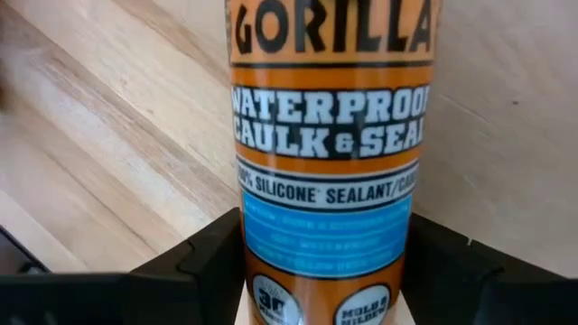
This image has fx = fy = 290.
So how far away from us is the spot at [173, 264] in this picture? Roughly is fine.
6 cm
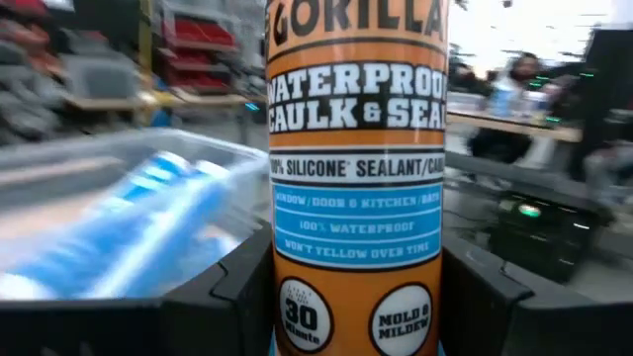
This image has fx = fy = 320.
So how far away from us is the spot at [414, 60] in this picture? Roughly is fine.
7 cm
